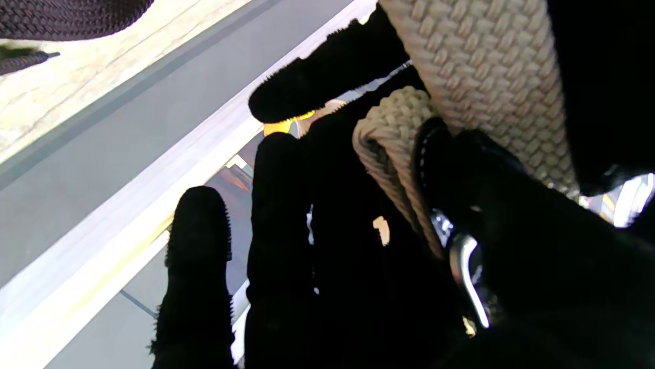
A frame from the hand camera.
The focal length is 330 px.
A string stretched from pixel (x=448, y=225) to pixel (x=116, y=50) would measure 34.3 cm.
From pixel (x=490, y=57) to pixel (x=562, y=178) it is 4.2 cm.
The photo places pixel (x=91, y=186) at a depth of 33.5 cm.
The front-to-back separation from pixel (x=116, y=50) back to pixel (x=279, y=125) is 11.5 cm.
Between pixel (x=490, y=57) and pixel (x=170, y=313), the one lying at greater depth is pixel (x=170, y=313).
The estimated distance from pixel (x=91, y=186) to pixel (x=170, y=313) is 29.7 cm.
